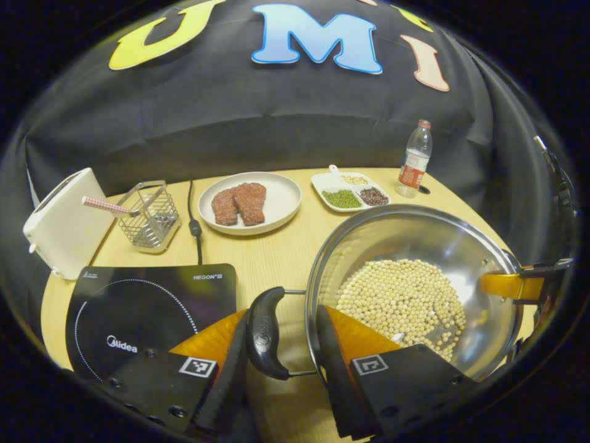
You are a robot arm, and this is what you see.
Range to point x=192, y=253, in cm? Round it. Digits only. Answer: 30
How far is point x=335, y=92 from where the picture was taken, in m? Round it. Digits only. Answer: 0.41
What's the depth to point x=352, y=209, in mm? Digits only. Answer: 387
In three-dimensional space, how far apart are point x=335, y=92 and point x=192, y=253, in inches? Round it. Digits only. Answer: 21
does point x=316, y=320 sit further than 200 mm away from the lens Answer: No
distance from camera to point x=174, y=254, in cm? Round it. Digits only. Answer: 30
